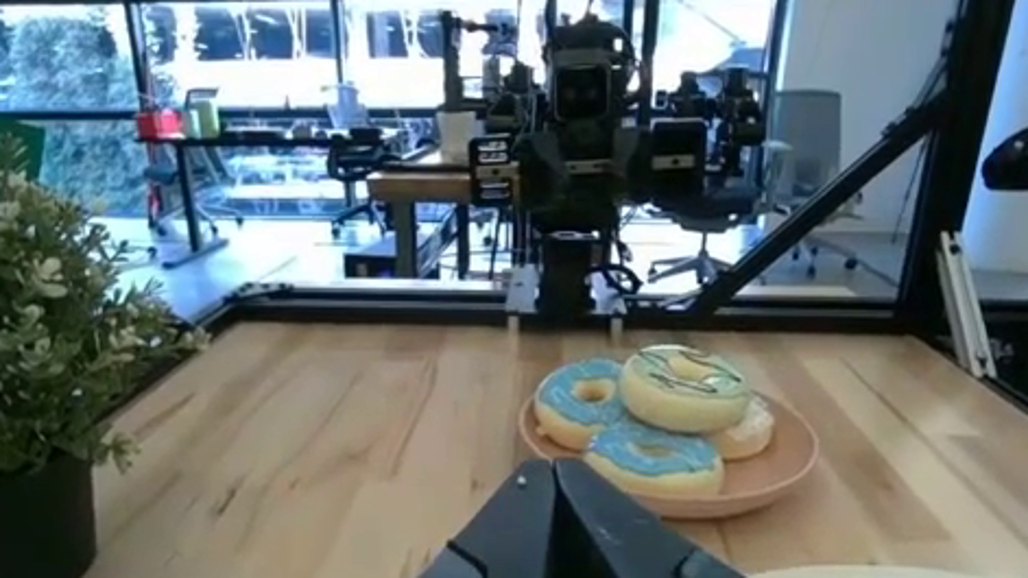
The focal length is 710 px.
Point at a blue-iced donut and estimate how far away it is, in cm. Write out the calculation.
Pixel: (658, 463)
Edges: (587, 447), (721, 478)
Size in the image = √((721 − 587)² + (478 − 447)²) = 138 px
Physical size ≈ 7.8 cm
Distance from the camera = focal length × physical size ÷ size in the image = 710 × 7.8 ÷ 138 = 40.1 cm
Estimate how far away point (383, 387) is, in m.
0.601
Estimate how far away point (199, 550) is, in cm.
38.9
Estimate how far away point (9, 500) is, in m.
0.320
